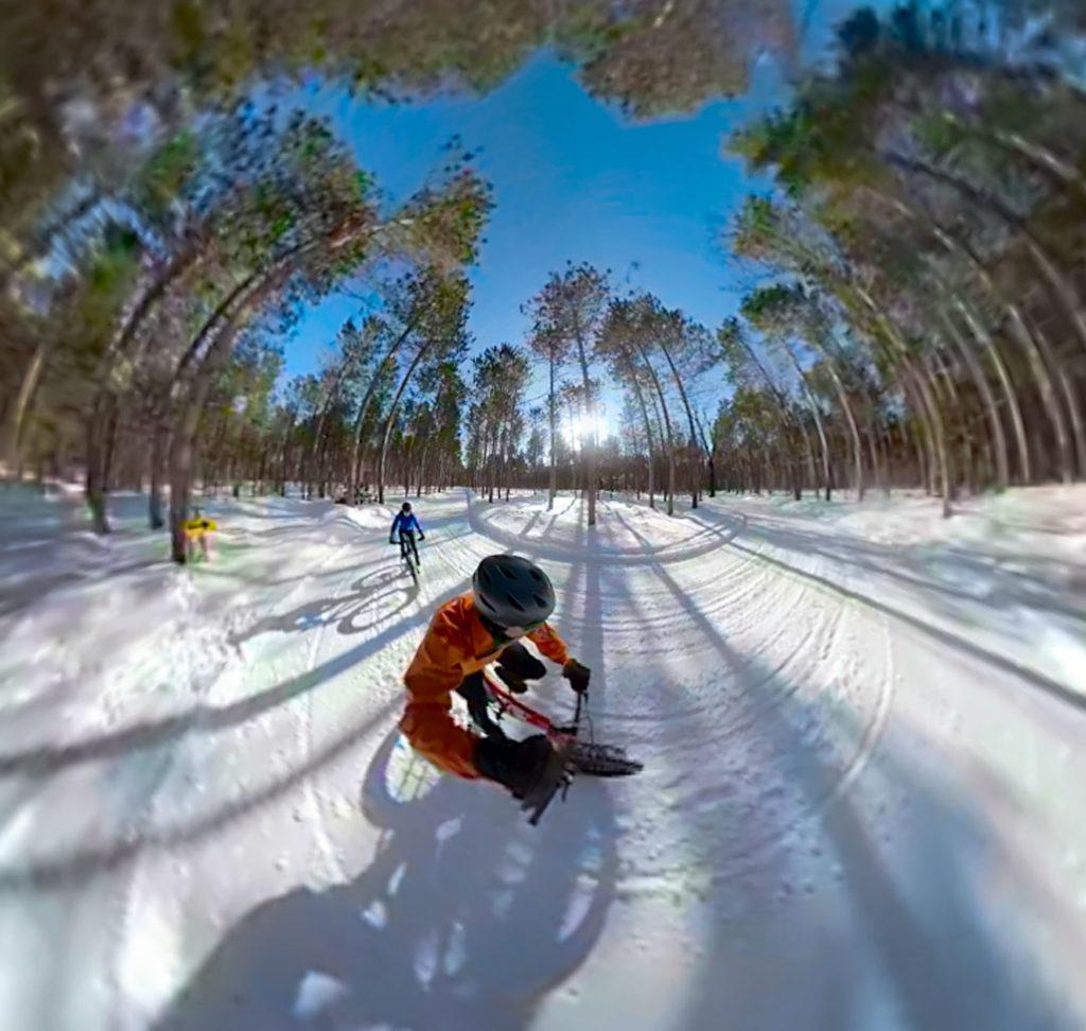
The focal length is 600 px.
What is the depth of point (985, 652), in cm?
170.9
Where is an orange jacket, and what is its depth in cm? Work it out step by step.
Pixel: (448, 671)
Edge pixels: (421, 752), (473, 599)
Apparent span = √((473 − 421)² + (752 − 599)²) = 162 px
Physical span ≈ 47.4 cm
Distance = focal length × physical span / apparent span = 600 × 47.4 / 162 = 175.6 cm
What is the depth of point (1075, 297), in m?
1.23
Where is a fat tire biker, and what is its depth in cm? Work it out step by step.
Pixel: (462, 664)
Edge pixels: (469, 779), (506, 555)
Apparent span = √((506 − 469)² + (779 − 555)²) = 227 px
Physical span ≈ 70.1 cm
Distance = focal length × physical span / apparent span = 600 × 70.1 / 227 = 185.3 cm
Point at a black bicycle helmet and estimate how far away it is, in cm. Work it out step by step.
Pixel: (511, 591)
Edge pixels: (475, 572), (553, 611)
Apparent span = √((553 − 475)² + (611 − 572)²) = 87 px
Physical span ≈ 27.5 cm
Distance = focal length × physical span / apparent span = 600 × 27.5 / 87 = 189.7 cm
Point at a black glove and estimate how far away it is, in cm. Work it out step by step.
Pixel: (513, 762)
Edge pixels: (475, 761), (546, 764)
Apparent span = √((546 − 475)² + (764 − 761)²) = 71 px
Physical span ≈ 20.7 cm
Distance = focal length × physical span / apparent span = 600 × 20.7 / 71 = 174.9 cm
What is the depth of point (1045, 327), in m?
1.28
